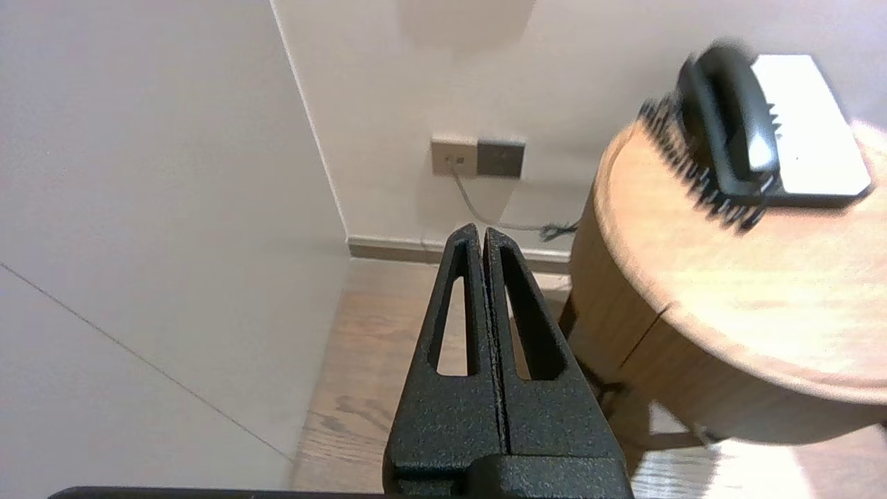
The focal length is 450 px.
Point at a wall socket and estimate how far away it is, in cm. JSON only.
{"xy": [488, 156], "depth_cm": 83.8}
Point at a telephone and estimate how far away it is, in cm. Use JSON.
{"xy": [750, 130], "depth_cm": 46.1}
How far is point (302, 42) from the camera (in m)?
0.692
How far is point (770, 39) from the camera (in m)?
0.598
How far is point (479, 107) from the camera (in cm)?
75.4
